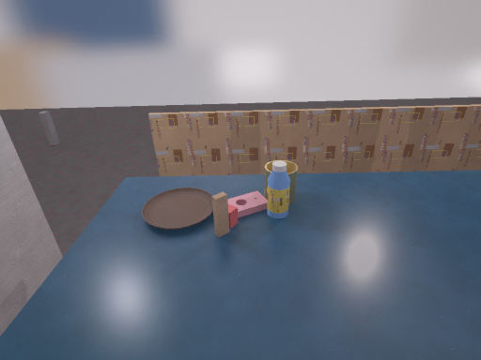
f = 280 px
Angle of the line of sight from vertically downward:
62 degrees
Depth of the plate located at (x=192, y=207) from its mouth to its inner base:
1.3 centimetres
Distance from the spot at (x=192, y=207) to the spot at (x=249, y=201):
14.0 centimetres
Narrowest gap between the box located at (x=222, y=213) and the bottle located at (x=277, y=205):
10.6 centimetres
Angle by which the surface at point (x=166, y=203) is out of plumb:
89 degrees
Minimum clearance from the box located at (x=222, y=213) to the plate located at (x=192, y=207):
4.1 centimetres
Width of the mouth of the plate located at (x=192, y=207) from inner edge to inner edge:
16.7 centimetres
